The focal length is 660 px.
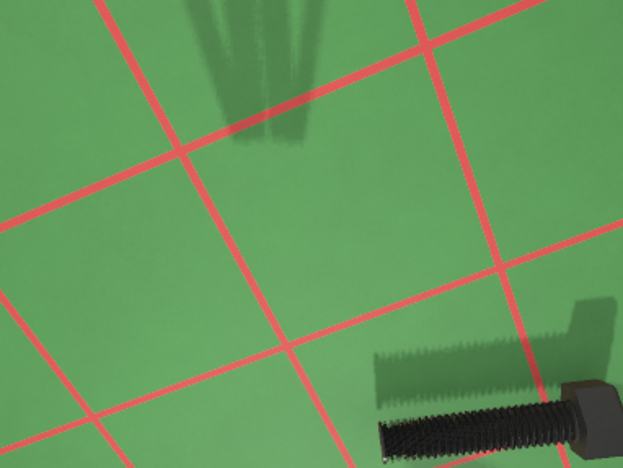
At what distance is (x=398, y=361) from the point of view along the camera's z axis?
150 mm

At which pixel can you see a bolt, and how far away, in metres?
(568, 419), 0.145 metres

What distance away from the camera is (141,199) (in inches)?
5.18

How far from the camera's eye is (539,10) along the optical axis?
0.385ft

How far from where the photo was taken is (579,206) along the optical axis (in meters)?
0.134

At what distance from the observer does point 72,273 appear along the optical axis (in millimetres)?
138

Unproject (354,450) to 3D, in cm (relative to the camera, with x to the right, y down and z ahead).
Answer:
(1.1, 5.3, 16.2)

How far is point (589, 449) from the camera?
142mm

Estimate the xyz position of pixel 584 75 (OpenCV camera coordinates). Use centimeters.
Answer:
(5.1, -2.9, 12.2)

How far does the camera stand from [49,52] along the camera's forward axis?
119mm

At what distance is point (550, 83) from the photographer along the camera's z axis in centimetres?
12.3
